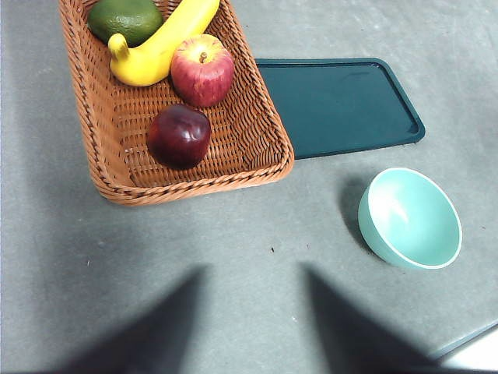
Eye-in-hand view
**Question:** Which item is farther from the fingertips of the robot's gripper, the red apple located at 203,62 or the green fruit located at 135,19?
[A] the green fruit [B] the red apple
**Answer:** [A] the green fruit

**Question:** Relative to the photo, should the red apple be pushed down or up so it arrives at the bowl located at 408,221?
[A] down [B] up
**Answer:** [A] down

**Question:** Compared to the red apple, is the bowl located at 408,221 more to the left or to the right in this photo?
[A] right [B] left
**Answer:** [A] right

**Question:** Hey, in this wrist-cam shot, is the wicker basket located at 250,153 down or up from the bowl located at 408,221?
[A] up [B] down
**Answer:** [A] up

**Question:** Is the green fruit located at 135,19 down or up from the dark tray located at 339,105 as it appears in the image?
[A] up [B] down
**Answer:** [A] up

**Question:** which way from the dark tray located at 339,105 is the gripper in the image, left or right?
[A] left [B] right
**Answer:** [A] left

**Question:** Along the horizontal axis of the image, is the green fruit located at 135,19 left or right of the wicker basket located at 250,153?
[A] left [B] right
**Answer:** [A] left

